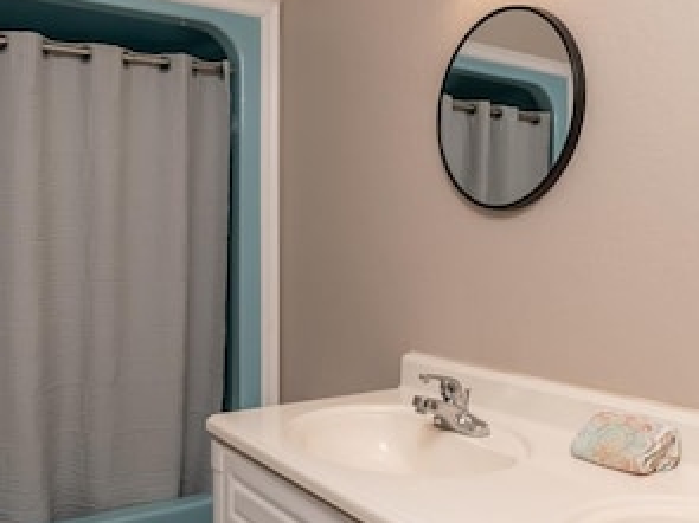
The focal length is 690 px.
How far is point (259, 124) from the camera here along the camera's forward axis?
2.36 m

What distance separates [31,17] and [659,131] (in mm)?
2060

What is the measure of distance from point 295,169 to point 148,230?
0.53 m

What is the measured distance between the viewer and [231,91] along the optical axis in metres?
2.43

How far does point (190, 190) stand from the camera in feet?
8.05

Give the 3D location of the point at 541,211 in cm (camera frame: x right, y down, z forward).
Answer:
(39, -10, 140)

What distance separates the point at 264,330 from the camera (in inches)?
93.7

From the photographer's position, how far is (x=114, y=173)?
2.31 metres

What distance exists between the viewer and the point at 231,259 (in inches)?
99.0

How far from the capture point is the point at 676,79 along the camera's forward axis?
1136mm

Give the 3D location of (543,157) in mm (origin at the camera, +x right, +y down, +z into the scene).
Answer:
(395, -214, 1378)

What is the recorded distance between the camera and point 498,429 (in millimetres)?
1406

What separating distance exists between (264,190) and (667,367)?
4.98ft

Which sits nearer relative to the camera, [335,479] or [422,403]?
[335,479]

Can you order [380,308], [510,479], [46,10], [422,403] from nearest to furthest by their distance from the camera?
1. [510,479]
2. [422,403]
3. [380,308]
4. [46,10]

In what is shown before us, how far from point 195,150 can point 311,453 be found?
1.42 meters

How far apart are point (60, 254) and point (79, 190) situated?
8.4 inches

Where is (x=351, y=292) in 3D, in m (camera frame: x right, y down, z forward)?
(0.01, 0.08, 2.02)

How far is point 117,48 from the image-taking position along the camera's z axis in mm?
2289

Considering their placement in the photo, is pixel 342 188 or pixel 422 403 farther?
pixel 342 188

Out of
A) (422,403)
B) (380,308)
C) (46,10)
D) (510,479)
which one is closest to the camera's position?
(510,479)

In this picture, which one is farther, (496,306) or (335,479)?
(496,306)

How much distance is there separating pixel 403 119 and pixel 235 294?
3.20 ft
